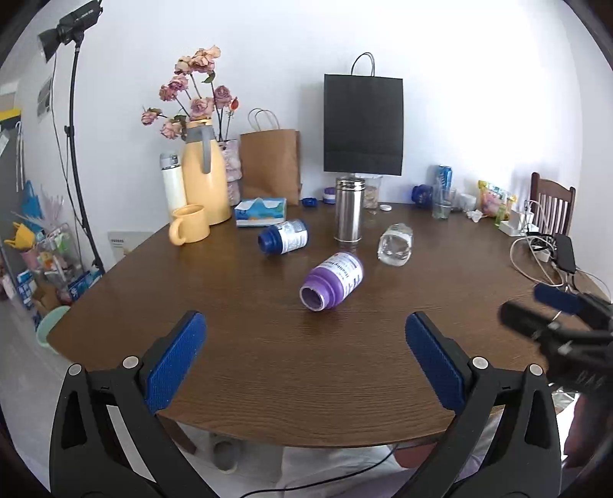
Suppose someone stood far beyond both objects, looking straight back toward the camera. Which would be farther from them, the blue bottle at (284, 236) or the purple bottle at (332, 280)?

the purple bottle

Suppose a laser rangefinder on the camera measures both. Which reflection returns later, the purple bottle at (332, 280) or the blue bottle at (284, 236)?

the blue bottle

